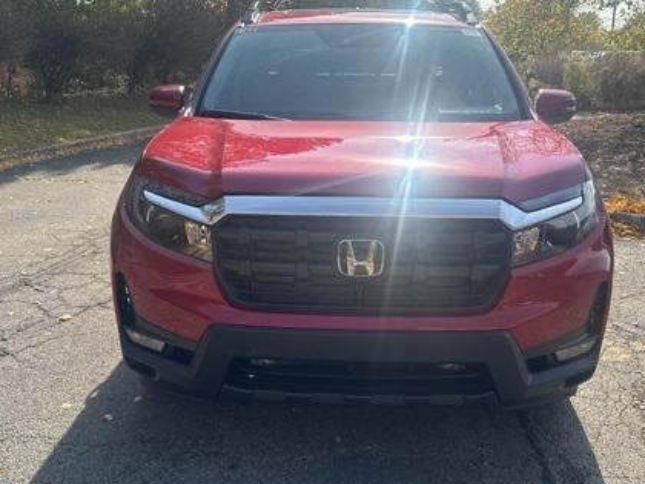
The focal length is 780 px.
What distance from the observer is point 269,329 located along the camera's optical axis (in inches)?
109

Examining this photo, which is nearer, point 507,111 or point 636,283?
point 507,111

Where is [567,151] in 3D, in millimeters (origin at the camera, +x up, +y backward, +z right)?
(385, -3315, 1043)

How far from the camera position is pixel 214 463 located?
10.4ft

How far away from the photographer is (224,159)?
121 inches

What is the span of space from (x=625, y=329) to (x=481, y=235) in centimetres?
238

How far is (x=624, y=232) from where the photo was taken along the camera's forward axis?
278 inches

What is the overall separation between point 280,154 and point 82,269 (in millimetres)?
3201

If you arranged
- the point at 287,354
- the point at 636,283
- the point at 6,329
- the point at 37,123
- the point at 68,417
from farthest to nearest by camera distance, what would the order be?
the point at 37,123 > the point at 636,283 > the point at 6,329 > the point at 68,417 > the point at 287,354

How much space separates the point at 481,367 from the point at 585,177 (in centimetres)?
93

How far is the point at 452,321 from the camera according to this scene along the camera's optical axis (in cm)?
275

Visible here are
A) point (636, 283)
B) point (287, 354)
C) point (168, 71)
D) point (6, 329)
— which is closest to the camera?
point (287, 354)

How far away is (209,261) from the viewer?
2866mm

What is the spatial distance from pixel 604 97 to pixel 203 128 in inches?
757

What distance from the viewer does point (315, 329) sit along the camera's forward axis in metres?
2.74

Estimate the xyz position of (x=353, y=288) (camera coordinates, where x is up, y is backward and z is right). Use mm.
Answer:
(-165, -2791, 113)

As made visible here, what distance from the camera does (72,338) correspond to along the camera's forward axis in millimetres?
4448

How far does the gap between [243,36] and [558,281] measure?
8.44 ft

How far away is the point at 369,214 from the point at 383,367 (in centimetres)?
55

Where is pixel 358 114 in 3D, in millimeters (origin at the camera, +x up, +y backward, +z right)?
(626, -3844, 178)

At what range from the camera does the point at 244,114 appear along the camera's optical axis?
386 cm

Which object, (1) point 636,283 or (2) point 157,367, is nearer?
(2) point 157,367
